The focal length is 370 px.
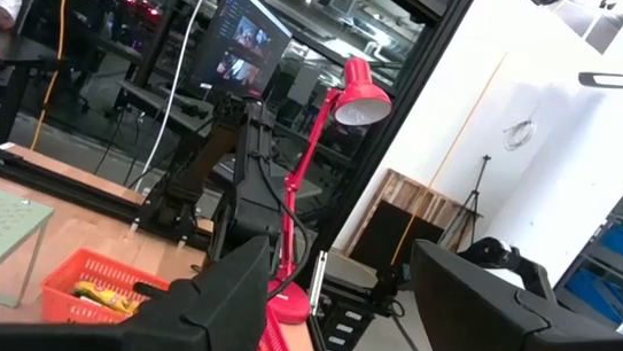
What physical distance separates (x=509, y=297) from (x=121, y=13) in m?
3.65

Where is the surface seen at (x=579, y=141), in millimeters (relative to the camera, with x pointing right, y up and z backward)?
(2129, 267, -2985)

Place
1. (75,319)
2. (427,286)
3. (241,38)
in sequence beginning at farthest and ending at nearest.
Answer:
(241,38) > (75,319) > (427,286)

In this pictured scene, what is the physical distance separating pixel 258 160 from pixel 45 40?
105.89 inches

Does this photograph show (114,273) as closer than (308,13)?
Yes

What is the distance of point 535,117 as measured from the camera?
10.636 ft

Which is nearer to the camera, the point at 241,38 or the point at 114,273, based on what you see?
the point at 114,273

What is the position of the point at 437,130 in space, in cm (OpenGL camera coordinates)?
(112.3, 40.2, -335.2)

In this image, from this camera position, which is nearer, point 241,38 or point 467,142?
point 241,38

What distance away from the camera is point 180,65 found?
130.8 centimetres

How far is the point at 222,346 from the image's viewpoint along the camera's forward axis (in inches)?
2.50

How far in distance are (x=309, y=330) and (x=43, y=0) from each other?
288.7 centimetres

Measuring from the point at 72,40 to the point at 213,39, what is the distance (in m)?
2.41

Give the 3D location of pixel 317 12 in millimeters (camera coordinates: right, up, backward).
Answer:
(50, 1485, -3428)

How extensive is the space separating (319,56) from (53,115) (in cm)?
230.2

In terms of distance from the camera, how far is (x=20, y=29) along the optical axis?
225.9cm

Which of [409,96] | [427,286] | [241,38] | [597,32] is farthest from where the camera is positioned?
[597,32]

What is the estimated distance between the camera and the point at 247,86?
5.569ft

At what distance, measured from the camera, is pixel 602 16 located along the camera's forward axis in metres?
2.93

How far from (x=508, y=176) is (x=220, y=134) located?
337.8 centimetres

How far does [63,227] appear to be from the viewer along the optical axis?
717 millimetres

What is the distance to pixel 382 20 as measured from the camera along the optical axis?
11.538ft

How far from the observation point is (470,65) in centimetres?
321.0
